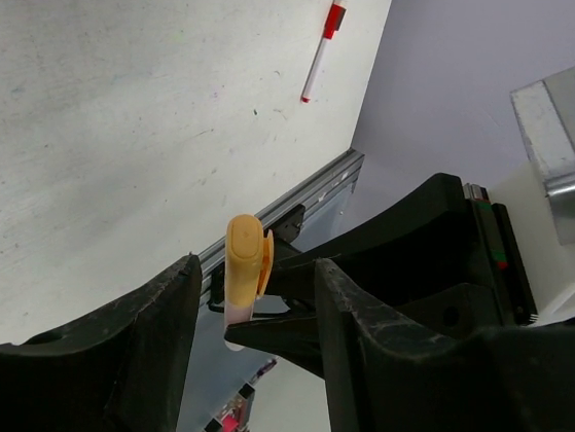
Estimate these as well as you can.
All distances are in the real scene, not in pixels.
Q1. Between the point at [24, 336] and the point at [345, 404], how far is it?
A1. 311 millimetres

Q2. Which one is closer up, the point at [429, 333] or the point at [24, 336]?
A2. the point at [429, 333]

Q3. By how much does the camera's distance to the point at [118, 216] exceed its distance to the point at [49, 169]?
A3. 72 millimetres

